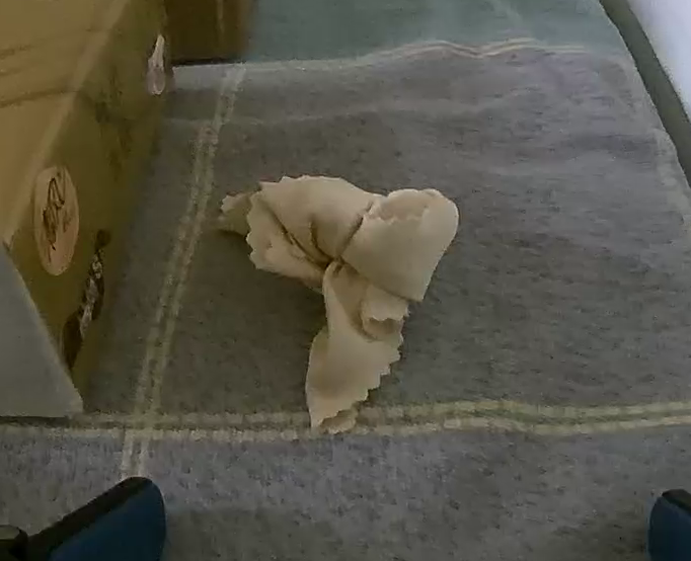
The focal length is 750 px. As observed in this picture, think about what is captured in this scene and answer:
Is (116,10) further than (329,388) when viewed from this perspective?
Yes

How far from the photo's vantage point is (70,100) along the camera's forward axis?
15.9 cm

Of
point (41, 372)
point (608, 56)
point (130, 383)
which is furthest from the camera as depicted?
point (608, 56)

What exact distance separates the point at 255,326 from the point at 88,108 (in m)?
0.067

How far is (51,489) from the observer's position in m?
0.158

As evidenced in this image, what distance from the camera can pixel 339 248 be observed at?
168 mm

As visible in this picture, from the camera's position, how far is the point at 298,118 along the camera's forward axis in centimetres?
23.8

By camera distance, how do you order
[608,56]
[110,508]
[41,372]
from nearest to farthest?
[110,508], [41,372], [608,56]

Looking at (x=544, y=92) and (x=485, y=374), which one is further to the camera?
(x=544, y=92)

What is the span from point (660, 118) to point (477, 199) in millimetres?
94

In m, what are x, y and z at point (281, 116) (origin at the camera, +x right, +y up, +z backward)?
(-0.021, 0.054, -0.244)

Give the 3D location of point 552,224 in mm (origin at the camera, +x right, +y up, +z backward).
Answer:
(57, 16, -203)

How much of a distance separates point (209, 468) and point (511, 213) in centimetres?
10.6

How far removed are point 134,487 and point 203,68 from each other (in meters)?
0.185

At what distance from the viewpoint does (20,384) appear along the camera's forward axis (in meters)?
0.157

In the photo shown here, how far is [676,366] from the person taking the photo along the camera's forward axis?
0.174m

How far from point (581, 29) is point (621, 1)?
0.076 m

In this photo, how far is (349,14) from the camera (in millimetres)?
293

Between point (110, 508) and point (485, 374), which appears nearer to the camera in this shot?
point (110, 508)

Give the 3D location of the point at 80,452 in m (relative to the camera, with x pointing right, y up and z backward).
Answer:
(-0.061, -0.039, -0.164)

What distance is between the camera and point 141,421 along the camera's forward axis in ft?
0.555

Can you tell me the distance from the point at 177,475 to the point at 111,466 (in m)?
0.016

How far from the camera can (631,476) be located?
152 millimetres
